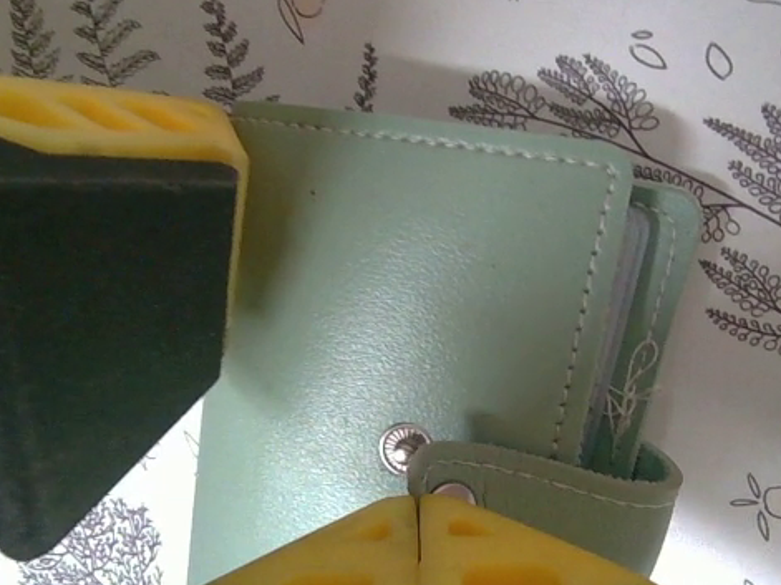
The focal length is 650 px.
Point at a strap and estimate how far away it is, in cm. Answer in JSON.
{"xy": [616, 517], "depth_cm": 9.1}
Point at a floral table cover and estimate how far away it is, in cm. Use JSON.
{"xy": [730, 32], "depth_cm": 9.7}
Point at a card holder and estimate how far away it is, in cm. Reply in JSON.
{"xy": [428, 294], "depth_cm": 9.9}
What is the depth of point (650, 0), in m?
0.100
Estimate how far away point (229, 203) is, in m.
0.083
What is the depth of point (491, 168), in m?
0.093
